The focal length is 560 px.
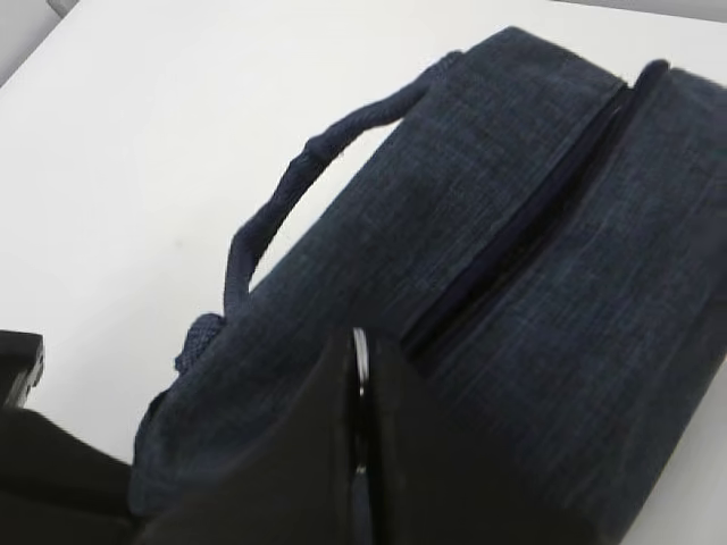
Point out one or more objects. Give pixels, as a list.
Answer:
- zipper ring [360, 353]

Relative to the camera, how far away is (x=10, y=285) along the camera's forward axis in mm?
496

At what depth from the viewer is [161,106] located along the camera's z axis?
549mm

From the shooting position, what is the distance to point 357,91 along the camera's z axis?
1.596 ft

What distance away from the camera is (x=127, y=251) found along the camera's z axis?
0.476m

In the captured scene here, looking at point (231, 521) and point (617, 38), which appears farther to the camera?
point (617, 38)

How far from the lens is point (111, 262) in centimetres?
47.5

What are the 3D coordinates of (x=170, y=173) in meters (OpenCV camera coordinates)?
(-0.176, -0.071, 0.504)

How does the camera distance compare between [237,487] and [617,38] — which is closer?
[237,487]

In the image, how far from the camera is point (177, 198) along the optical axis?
488 mm

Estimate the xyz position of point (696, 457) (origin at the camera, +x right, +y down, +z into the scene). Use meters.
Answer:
(0.175, 0.109, 0.297)

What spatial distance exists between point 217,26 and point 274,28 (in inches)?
2.74

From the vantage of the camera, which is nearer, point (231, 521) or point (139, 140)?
point (231, 521)

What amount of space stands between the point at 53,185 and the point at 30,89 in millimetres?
161

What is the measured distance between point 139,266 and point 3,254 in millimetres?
152

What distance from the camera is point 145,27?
61.5cm

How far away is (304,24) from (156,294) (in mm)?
295

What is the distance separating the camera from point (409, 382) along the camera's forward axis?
0.308 feet
